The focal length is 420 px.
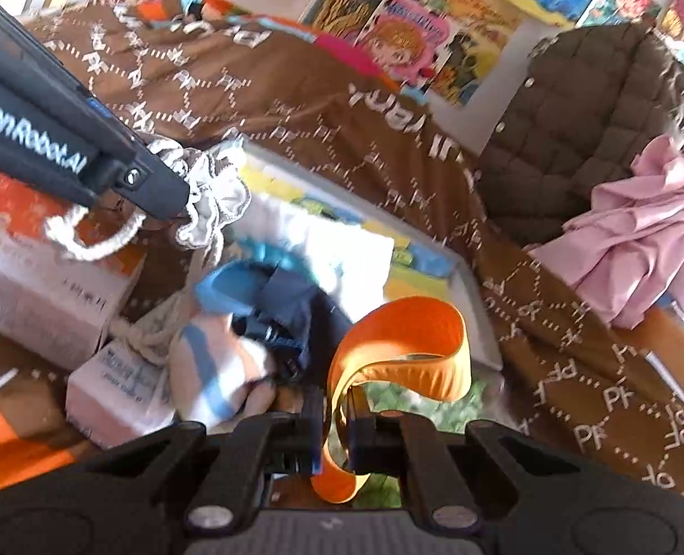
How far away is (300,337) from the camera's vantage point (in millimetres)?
227

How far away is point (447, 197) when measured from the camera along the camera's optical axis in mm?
672

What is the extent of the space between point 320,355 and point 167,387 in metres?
0.087

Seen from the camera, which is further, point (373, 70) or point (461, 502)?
point (373, 70)

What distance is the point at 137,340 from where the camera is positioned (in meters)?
0.202

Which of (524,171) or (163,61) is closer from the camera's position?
(163,61)

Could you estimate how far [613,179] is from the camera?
0.626 metres

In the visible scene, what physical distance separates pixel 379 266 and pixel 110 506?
0.686ft

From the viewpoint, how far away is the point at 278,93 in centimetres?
63.8

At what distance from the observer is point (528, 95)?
2.797ft

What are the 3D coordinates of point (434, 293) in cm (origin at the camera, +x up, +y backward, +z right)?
(-1.9, -52.1, 11.8)

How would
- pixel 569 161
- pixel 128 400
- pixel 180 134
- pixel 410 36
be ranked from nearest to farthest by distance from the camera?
pixel 128 400, pixel 180 134, pixel 569 161, pixel 410 36

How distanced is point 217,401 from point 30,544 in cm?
16.5

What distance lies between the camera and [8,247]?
0.558ft

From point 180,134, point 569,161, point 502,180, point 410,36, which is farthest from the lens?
point 410,36

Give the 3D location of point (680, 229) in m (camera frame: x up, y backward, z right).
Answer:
(0.081, -0.479, 0.520)

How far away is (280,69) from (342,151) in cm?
20.4

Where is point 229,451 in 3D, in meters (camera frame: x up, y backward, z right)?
(-0.033, -0.073, -0.022)

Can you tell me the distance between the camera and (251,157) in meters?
0.545

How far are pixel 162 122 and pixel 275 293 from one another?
394 mm

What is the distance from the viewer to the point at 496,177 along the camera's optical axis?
0.858m

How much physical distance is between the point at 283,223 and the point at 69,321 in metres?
0.124

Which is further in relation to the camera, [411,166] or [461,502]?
[411,166]
